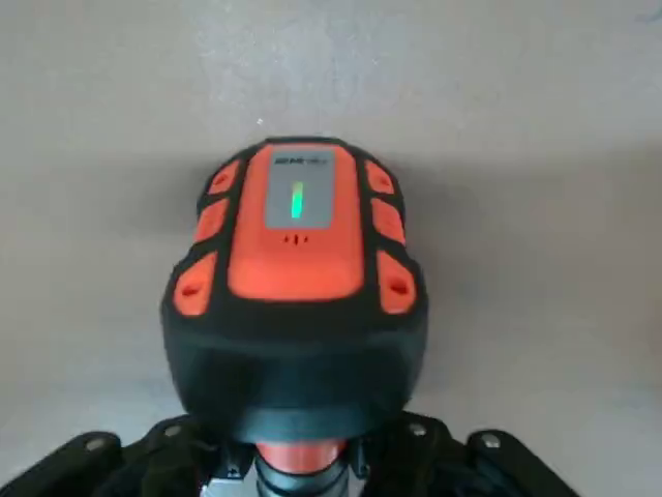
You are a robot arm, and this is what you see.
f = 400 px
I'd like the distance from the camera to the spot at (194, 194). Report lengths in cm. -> Looks like 16.7 cm.
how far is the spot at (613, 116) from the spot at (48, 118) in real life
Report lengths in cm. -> That's roughly 23.0 cm.
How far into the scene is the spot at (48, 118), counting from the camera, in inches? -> Roughly 6.2 in from the viewpoint.
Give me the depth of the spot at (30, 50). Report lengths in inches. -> The camera is 5.9 in from the spot at (30, 50).
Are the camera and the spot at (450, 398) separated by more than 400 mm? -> no
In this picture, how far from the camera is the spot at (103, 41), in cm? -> Its depth is about 14.9 cm.
